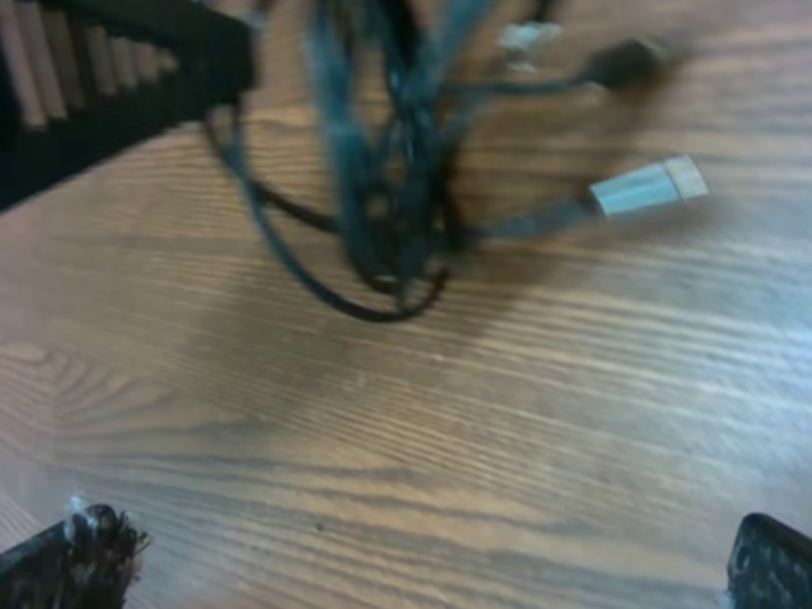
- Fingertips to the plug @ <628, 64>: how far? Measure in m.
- Distance is 0.181 metres.
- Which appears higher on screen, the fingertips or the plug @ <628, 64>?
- The plug @ <628, 64> is higher in the image.
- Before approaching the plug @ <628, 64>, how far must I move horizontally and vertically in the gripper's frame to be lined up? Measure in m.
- Move the gripper 0.065 metres to the right and 0.066 metres up.
